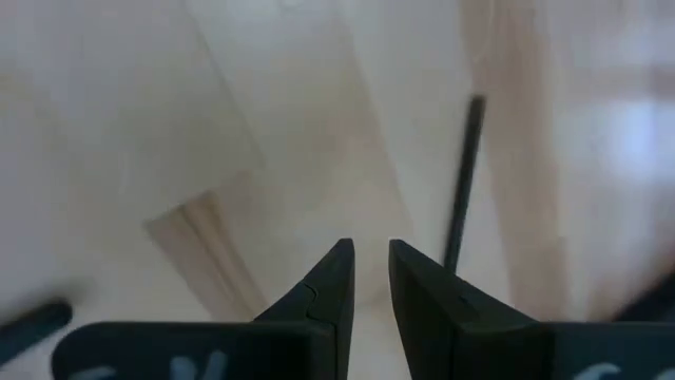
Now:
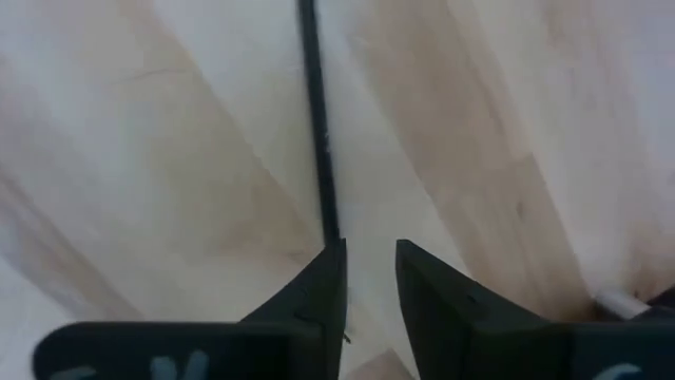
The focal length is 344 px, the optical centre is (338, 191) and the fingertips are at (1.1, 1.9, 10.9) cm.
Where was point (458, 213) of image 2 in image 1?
[517, 276]
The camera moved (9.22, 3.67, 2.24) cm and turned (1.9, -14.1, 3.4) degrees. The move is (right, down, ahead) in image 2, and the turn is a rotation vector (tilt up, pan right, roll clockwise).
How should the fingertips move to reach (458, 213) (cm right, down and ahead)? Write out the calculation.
Same point in image 1: (517, 276)
Lens distortion: small
Without the rotation = (517, 276) rotated by (-1.9, 14.1, -3.4) degrees = (652, 290)
Disparity in x = 652 - 458 = 194 px
Pixels from centre = 652 - 338 = 314 px
Depth = (focal length * move right - pixels from centre * move ahead) / disparity = (344 * 9.22 - 314 * 2.24) / 194 = (3171.68 - 703.36) / 194 = 2468.32 / 194 = 12.7 cm
Right of the camera = (x - centre x) * depth / focal length = (458 - 338) * 12.7 / 344 = 4.4 cm
Down from the camera = (y - centre y) * depth / focal length = (213 - 191) * 12.7 / 344 = 0.8 cm
From the fingertips = (right, down, depth) - fingertips = (4.4, 0.8, 12.7) - (1.1, 1.9, 10.9) = (3.3, -1.1, 1.8) cm
Between the fingers? no
